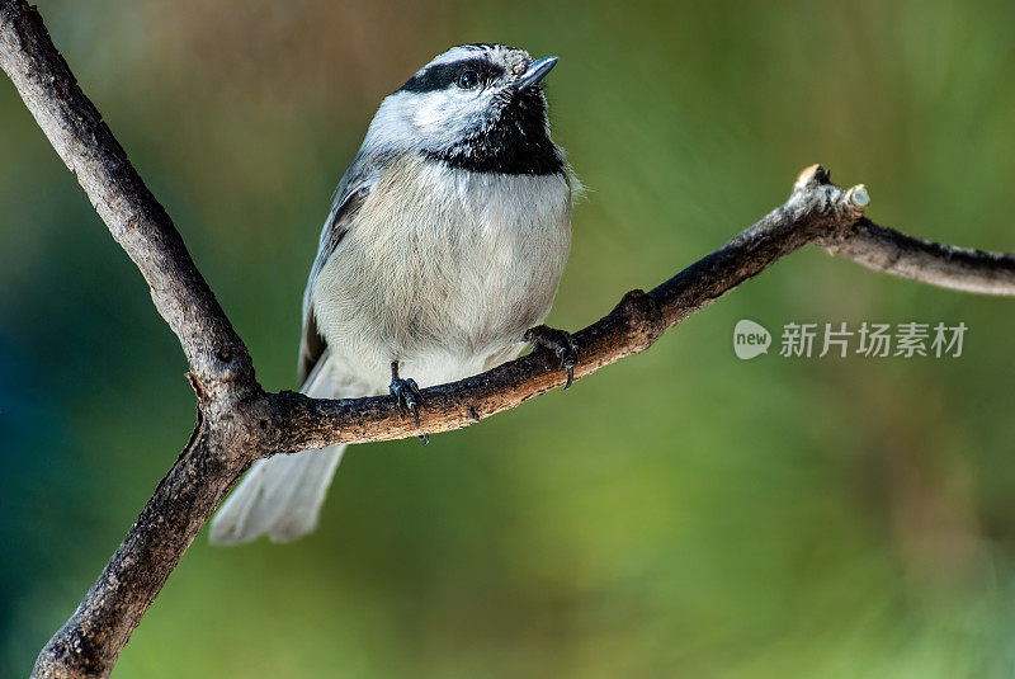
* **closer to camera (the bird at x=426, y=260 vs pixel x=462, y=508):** The bird at x=426, y=260.
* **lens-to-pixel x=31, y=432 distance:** 28.4 centimetres.
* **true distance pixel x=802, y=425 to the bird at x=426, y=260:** 8.4 centimetres.
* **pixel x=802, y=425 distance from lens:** 26.5 centimetres.
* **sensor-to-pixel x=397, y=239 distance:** 24.9 centimetres.
